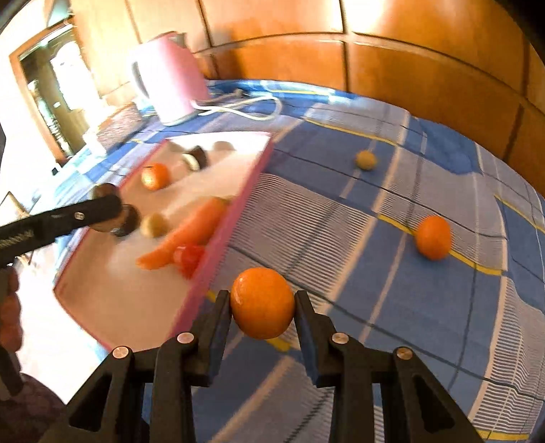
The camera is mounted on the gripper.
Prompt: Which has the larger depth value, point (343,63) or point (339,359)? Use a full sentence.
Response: Comparing point (343,63) with point (339,359), the object at greater depth is point (343,63).

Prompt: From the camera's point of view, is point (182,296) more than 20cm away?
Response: No

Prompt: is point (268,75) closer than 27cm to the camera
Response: No

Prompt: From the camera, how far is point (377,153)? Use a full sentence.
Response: The depth of point (377,153) is 27.9cm.

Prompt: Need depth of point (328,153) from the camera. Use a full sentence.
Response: The distance from the camera to point (328,153) is 28.9cm.

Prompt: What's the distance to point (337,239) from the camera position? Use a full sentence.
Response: Point (337,239) appears at a camera distance of 19.4cm.

